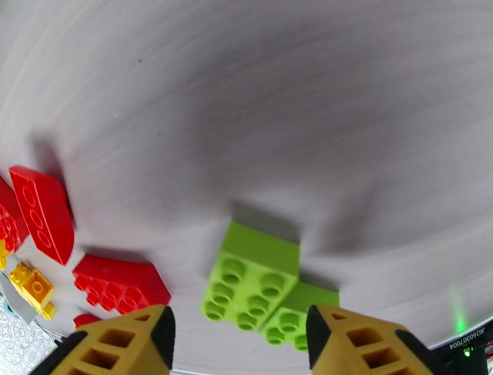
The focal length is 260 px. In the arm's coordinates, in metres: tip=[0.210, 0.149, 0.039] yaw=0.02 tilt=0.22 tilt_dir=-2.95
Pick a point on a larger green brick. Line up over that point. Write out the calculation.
Larger green brick: pixel (256, 271)
Going straight down, the gripper lands at: (256, 298)
Offset right in the image ≈ -0.001 m
Offset up in the image ≈ 0.014 m
Image right, in the arm's axes = (cos(yaw), sin(yaw)) = (cos(0.02), sin(0.02)) = (1.000, 0.020)
Image up, in the arm's axes = (-sin(yaw), cos(yaw)) = (-0.020, 1.000)
Move = offset right · image right + offset up · image up = -0.001 · (1.000, 0.020) + 0.014 · (-0.020, 1.000) = (-0.001, 0.014) m
Goal = tip + move = (0.210, 0.149) + (-0.001, 0.014) = (0.209, 0.163) m
Length of the move = √((-0.001)² + 0.014²) = 0.014 m
Lined up to begin with (within 0.02 m)? 0.014 < 0.02, so yes
